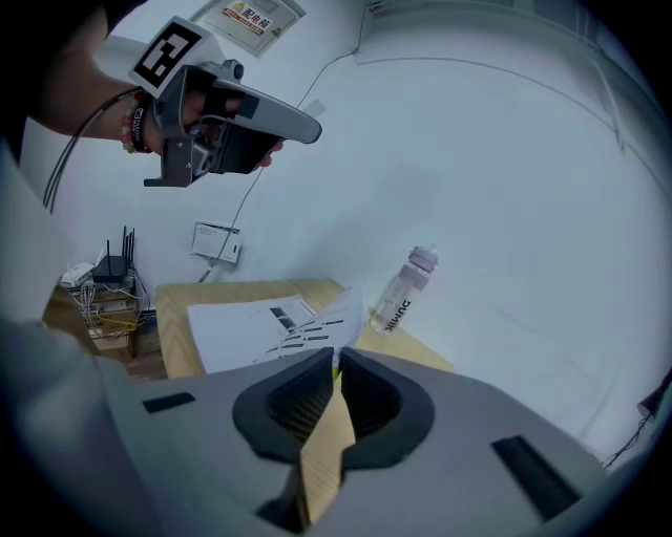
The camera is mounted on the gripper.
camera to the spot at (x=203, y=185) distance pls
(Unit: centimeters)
68.6 cm

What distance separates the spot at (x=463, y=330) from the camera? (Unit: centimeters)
44.9 cm

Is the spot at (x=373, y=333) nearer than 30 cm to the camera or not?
no

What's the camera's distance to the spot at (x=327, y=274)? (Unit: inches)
29.1 in

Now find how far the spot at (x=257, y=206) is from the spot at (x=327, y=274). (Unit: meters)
0.724 m

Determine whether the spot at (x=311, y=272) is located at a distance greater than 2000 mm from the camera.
no

